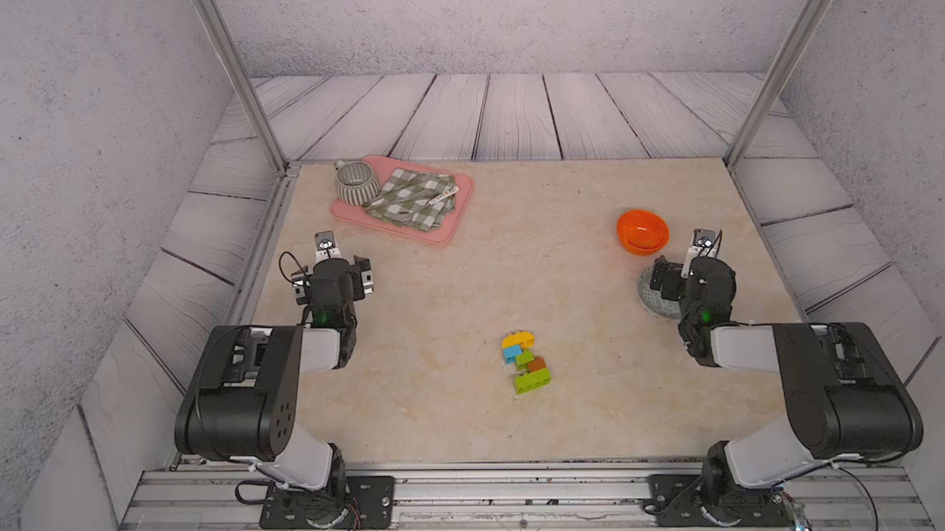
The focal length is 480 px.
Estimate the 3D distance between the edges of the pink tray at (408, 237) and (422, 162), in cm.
22.0
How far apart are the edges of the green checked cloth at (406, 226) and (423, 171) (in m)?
0.15
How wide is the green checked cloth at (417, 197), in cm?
17.9
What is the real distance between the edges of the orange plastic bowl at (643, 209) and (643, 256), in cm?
10.7
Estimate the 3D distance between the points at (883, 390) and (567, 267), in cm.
60.5
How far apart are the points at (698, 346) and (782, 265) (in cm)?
51.8
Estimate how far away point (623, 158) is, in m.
1.26
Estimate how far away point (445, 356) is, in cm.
90.6
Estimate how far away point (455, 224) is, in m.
1.09
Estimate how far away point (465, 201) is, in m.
1.14
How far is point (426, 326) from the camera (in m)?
0.95
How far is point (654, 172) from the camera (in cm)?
122.5
